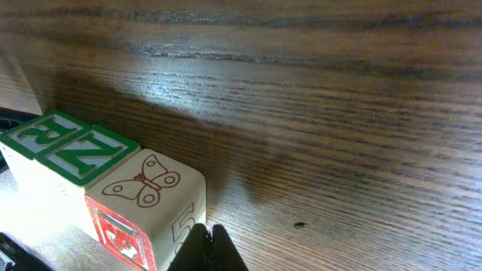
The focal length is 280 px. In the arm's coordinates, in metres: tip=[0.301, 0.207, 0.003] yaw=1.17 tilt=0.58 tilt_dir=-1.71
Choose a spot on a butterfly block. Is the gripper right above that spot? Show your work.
Butterfly block: pixel (146, 201)
Spot straight below the gripper: (226, 212)
Gap right in the picture ~ -0.018 m
Gap up in the picture ~ 0.014 m
Picture right, in the arm's axes = (cos(yaw), sin(yaw)) = (cos(1.17), sin(1.17)) = (0.390, 0.921)
Picture up, in the arm's axes = (-sin(yaw), cos(yaw)) = (-0.921, 0.390)
Move = gap right * picture right + gap up * picture up = -0.018 * (0.390, 0.921) + 0.014 * (-0.921, 0.390) = (-0.020, -0.011) m
Goal = tip + move = (0.301, 0.207) + (-0.020, -0.011) = (0.281, 0.196) m
Distance to move = sqrt((-0.020)**2 + (-0.011)**2) = 0.023 m
Lined up (within 0.02 m)? 0.023 >= 0.02, so no
